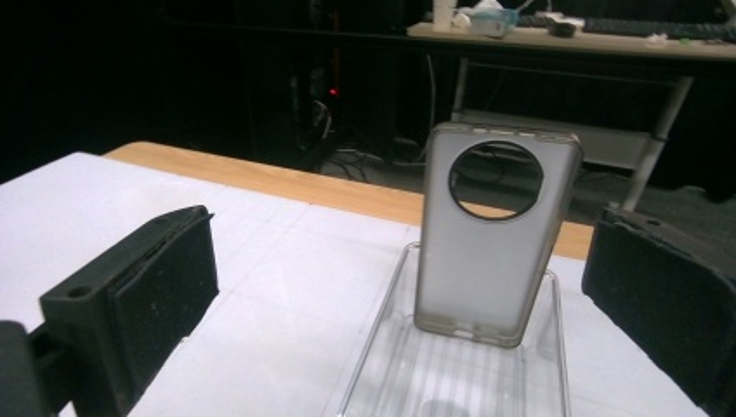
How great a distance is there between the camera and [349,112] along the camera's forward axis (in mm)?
2057

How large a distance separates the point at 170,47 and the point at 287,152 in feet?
2.00

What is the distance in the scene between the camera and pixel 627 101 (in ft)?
4.77

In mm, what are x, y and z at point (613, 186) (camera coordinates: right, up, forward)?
(1251, 108, 1899)

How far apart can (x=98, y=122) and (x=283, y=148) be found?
27.60 inches

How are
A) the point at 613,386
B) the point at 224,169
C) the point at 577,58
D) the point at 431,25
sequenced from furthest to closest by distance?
the point at 431,25, the point at 577,58, the point at 224,169, the point at 613,386

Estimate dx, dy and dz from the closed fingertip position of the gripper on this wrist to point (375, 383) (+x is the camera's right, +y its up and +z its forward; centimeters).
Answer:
(-0.3, -11.2, 14.3)

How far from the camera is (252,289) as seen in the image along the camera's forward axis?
331 millimetres

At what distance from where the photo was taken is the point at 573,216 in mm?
1678

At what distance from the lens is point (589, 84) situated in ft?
4.86

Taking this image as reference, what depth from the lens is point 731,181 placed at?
1735 millimetres

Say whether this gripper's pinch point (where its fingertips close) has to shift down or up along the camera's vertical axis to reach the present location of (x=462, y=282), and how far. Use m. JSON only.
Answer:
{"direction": "down", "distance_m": 0.045}

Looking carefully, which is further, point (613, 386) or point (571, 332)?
point (571, 332)

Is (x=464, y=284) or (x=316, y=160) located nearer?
(x=464, y=284)

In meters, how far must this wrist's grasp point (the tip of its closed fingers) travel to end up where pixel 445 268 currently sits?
0.16

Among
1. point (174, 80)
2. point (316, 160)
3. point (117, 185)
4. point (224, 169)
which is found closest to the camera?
point (117, 185)

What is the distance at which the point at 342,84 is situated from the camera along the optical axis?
2.05 metres

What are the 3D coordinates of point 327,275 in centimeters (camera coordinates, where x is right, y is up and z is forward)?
(-3.6, -6.2, 34.7)

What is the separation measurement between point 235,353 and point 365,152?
6.383ft

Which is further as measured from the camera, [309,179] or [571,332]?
[309,179]

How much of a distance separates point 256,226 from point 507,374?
27.9cm

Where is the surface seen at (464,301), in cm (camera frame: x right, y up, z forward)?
(7.0, -6.7, 27.1)

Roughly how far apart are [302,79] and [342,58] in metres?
0.24

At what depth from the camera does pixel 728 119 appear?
1.63 m

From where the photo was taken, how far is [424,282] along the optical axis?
274 mm

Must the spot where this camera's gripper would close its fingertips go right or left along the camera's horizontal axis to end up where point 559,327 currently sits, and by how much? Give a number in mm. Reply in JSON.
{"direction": "right", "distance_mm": 98}

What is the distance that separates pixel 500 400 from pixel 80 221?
453mm
